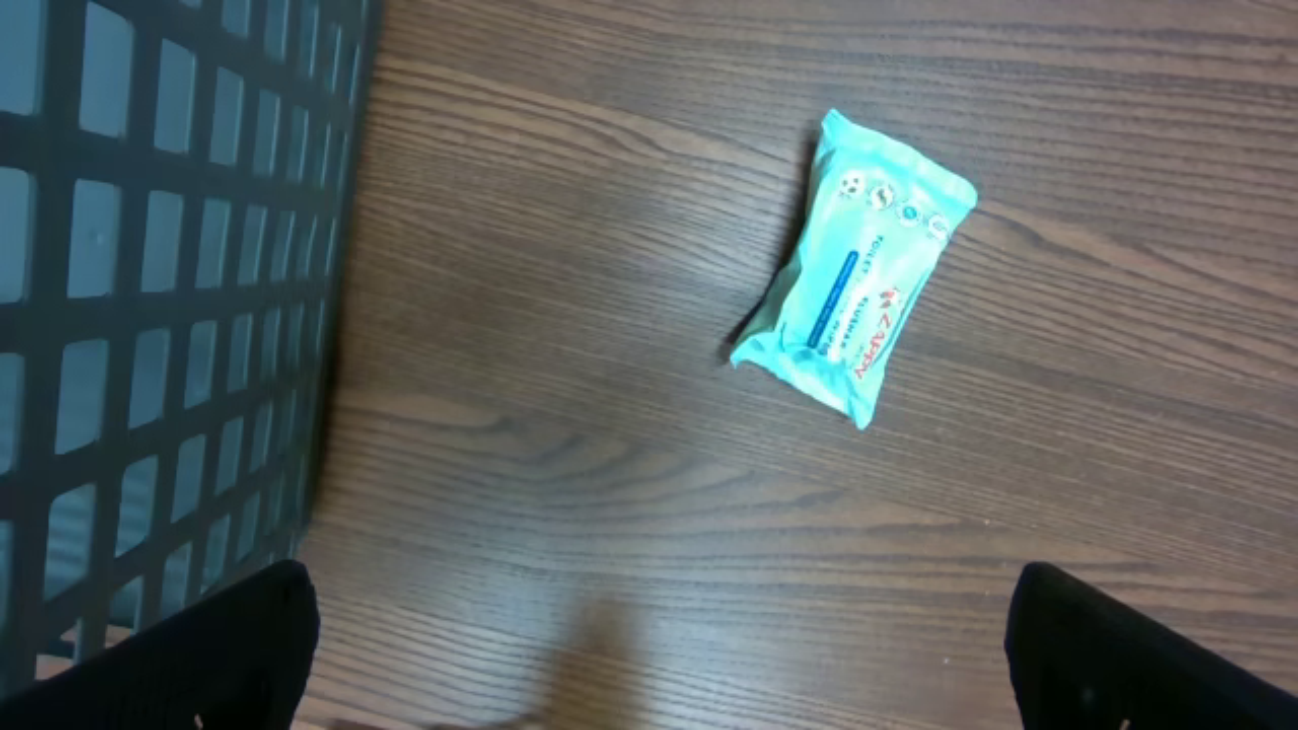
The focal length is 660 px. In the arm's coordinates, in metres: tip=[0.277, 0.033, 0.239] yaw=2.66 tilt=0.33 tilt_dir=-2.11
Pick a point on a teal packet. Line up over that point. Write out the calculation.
Teal packet: at (889, 203)
Spot straight below the gripper: (640, 371)
Offset right in the picture ≈ 0.113 m
Offset up in the picture ≈ 0.084 m
Picture right, in the arm's axes = (cos(yaw), sin(yaw)) = (cos(2.66), sin(2.66)) = (-0.886, 0.463)
Picture up, in the arm's axes = (-sin(yaw), cos(yaw)) = (-0.463, -0.886)
Move = offset right × picture right + offset up × picture up = 0.113 × (-0.886, 0.463) + 0.084 × (-0.463, -0.886) = (-0.139, -0.022) m
Goal = tip + move = (0.277, 0.033) + (-0.139, -0.022) = (0.138, 0.011) m
Length of the move = √((-0.139)² + (-0.022)²) = 0.141 m
Lined up to begin with (within 0.02 m)? 0.141 ≥ 0.02, so no
